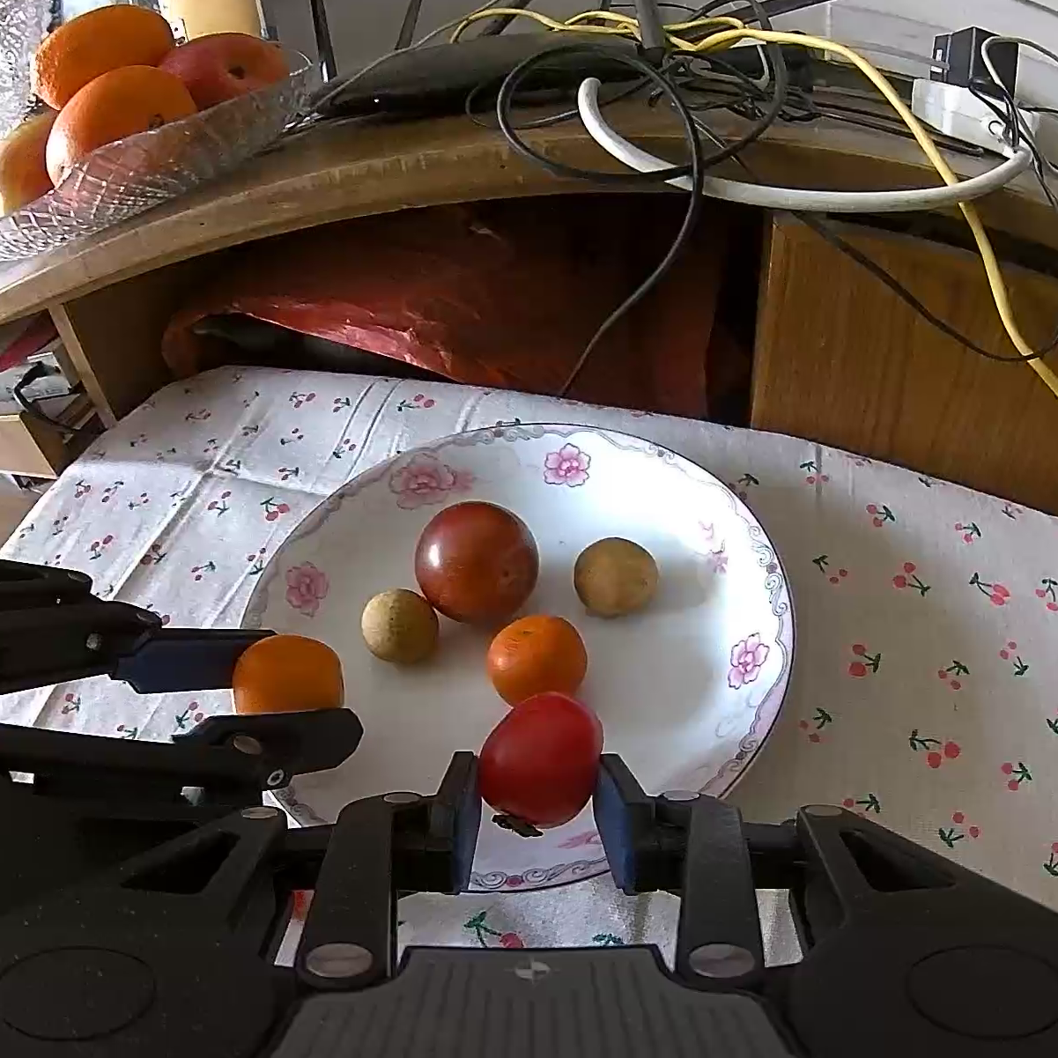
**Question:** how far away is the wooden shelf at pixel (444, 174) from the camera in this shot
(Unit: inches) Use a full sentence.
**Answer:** The distance from the camera to the wooden shelf at pixel (444, 174) is 8.2 in.

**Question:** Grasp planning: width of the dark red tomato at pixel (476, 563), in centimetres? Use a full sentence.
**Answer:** The true width of the dark red tomato at pixel (476, 563) is 4.2 cm.

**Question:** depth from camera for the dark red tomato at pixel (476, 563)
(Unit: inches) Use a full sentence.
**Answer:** The distance from the camera to the dark red tomato at pixel (476, 563) is 8.3 in.

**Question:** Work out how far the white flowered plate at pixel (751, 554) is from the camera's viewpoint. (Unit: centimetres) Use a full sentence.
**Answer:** The depth of the white flowered plate at pixel (751, 554) is 20.8 cm.

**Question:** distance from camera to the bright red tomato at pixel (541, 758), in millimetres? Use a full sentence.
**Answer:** The range from the camera to the bright red tomato at pixel (541, 758) is 143 mm.

